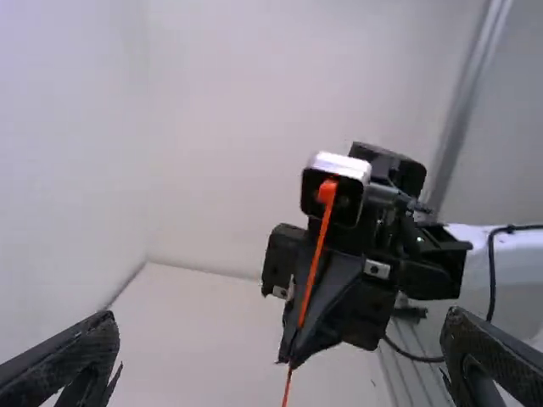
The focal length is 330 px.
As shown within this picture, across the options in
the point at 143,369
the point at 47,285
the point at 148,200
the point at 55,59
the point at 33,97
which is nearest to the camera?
the point at 33,97

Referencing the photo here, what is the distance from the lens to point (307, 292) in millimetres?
199

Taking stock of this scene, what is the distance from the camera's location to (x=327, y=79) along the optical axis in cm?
83.2

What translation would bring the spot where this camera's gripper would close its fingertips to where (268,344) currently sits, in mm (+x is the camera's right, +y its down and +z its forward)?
(-25, 293, 689)

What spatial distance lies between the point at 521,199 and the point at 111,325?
1077 mm

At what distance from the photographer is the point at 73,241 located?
666mm

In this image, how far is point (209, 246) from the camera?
101.0cm

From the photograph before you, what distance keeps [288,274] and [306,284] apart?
0.169ft

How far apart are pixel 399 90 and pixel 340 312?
2.449 feet

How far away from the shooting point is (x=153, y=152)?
0.93 metres

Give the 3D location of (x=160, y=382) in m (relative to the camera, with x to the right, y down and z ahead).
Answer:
(-0.230, 0.343, 0.640)

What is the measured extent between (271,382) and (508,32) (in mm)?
954

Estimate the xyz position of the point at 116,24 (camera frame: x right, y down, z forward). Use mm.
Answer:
(-350, -394, 707)

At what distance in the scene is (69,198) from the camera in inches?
25.15

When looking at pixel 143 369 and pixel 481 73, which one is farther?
pixel 481 73

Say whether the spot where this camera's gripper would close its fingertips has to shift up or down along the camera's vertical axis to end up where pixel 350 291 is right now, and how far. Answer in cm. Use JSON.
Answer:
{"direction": "down", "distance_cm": 2.5}

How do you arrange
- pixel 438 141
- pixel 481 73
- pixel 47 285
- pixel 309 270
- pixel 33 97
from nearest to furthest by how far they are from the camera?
pixel 309 270 < pixel 33 97 < pixel 47 285 < pixel 481 73 < pixel 438 141

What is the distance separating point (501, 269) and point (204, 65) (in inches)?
30.97

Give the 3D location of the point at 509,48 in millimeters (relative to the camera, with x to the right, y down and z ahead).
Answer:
(549, -376, 780)

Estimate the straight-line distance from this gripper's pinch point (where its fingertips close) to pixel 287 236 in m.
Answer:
0.15

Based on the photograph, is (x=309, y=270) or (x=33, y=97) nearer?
(x=309, y=270)

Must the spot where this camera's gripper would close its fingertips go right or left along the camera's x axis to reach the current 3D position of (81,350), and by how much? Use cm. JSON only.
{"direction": "left", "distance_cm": 4.7}

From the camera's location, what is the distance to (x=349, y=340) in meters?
0.24

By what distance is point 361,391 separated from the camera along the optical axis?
0.69m

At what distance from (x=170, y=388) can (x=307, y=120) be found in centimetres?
68.4

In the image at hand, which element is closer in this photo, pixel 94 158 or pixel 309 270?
pixel 309 270

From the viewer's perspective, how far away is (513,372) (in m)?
0.07
